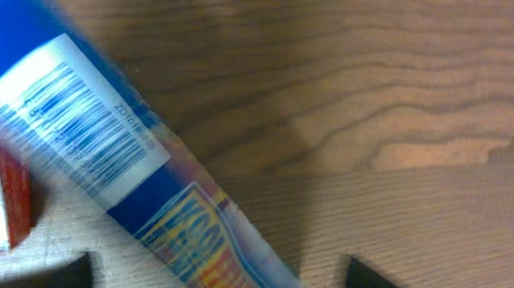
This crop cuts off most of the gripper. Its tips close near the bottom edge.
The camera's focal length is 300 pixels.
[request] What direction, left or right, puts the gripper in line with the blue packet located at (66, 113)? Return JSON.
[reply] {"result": "left"}
